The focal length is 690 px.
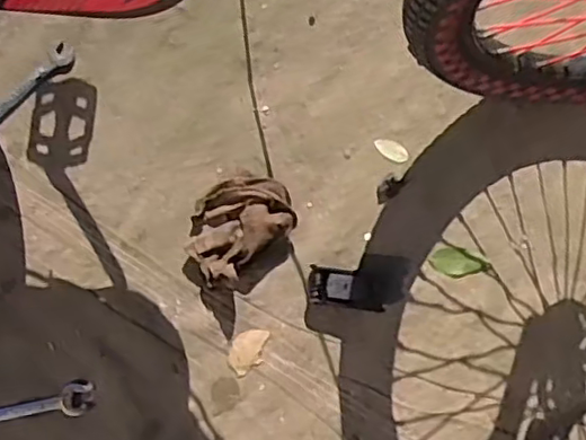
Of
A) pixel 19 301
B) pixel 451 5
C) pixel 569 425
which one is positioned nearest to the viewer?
pixel 451 5

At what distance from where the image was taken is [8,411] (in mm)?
722

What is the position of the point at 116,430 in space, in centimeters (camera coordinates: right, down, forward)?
(-19.2, 22.9, 73.3)

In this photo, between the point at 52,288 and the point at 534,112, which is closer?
the point at 52,288

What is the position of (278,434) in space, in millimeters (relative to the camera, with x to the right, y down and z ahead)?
(-16, 239, 763)

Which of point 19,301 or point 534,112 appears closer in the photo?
point 19,301

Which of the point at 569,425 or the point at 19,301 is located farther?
the point at 569,425

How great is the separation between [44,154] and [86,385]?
256 millimetres

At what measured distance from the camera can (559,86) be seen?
0.757m

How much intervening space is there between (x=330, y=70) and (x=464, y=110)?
0.516 ft

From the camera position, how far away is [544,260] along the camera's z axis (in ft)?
2.626

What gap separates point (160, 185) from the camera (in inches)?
29.58

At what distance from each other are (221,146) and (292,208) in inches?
4.15

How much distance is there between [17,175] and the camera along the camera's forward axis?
2.393ft

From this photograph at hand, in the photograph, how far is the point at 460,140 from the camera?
0.789 meters

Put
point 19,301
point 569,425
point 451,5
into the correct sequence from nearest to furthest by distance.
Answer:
1. point 451,5
2. point 19,301
3. point 569,425

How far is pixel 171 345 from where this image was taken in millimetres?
747

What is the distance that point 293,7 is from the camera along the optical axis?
2.567ft

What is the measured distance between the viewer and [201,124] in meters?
0.762

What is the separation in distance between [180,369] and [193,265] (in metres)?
0.115

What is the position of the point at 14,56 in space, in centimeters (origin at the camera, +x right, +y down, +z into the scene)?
(-30.6, -17.9, 73.3)

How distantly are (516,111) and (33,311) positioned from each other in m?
0.581

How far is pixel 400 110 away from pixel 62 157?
0.381m
